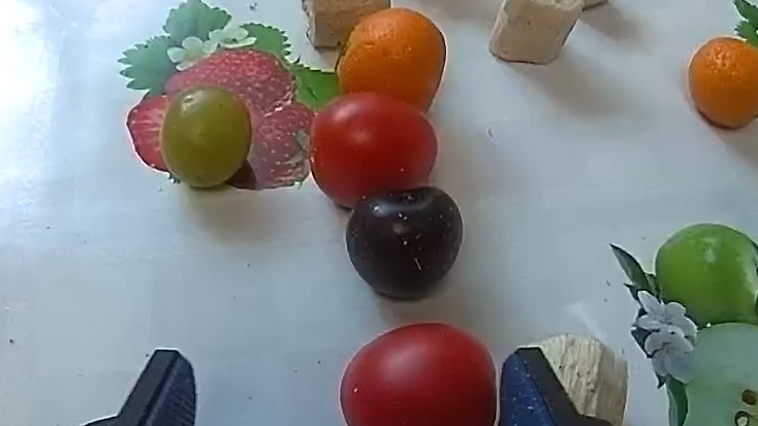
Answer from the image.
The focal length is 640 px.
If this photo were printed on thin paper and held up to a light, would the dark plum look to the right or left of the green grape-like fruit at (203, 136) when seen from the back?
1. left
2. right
1
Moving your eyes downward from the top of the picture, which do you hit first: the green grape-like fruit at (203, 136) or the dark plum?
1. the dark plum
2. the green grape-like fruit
2
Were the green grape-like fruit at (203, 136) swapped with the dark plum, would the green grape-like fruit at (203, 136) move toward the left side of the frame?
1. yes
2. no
2
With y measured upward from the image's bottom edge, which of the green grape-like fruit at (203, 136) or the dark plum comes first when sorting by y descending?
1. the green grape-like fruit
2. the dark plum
1
